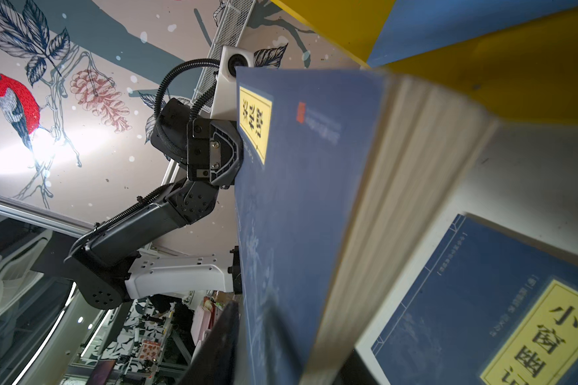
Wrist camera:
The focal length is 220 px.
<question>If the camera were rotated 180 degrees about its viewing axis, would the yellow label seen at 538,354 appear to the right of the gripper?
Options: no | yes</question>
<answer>no</answer>
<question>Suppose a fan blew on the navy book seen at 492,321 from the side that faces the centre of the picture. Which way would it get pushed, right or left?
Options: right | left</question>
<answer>right</answer>
